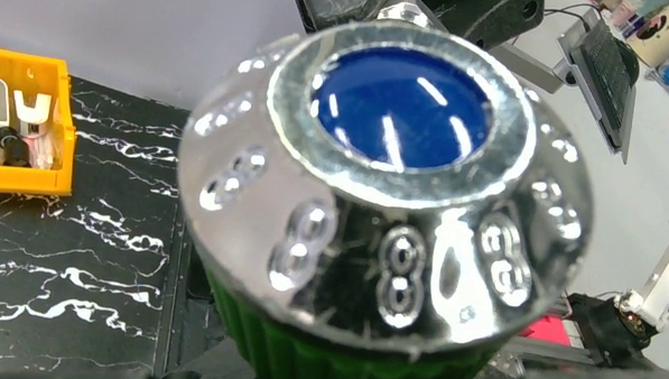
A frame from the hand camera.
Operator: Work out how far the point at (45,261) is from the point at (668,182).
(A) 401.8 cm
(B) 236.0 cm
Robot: B
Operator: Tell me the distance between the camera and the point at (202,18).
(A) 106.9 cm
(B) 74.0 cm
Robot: B
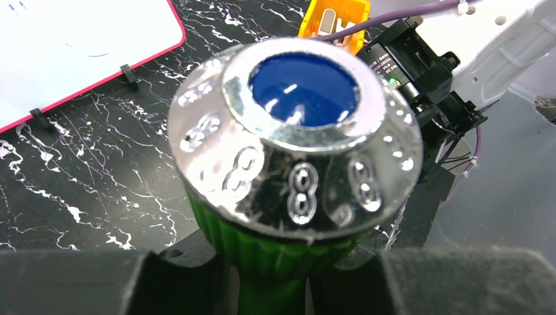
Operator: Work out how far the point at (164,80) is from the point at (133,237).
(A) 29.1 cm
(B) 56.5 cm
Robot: A
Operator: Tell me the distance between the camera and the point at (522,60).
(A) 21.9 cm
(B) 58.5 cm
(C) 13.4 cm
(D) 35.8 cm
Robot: D
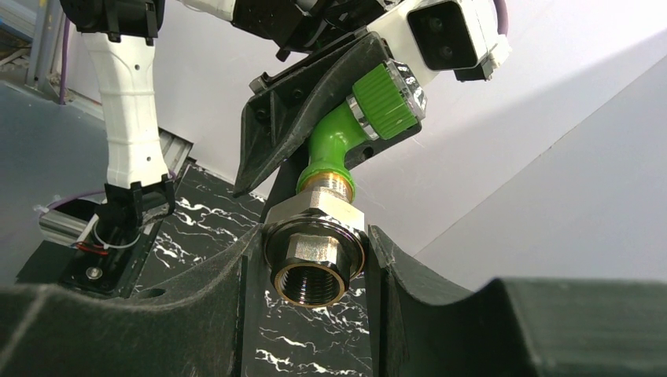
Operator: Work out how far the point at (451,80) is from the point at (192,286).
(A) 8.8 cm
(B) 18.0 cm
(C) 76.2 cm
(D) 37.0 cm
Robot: C
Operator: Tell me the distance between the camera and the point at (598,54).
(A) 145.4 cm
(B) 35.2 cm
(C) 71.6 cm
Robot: C
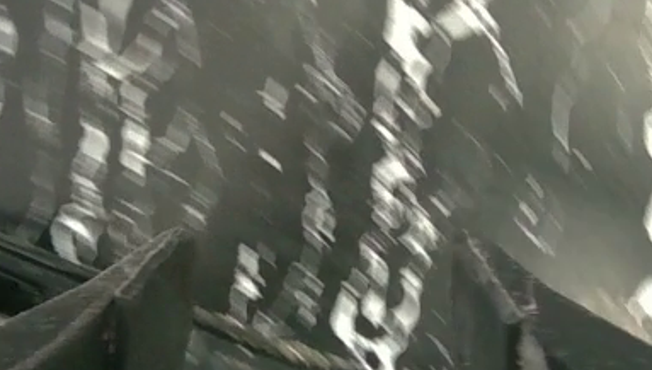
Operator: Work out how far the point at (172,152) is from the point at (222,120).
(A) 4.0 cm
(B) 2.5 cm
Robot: A
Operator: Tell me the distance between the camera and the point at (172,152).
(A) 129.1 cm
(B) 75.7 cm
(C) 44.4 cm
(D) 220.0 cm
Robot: C
